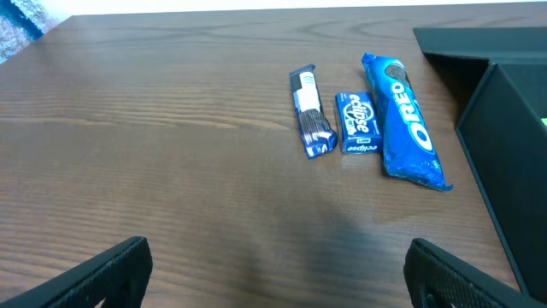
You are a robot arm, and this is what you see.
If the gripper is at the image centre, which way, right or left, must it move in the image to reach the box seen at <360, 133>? right
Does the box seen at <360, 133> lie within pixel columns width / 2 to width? yes
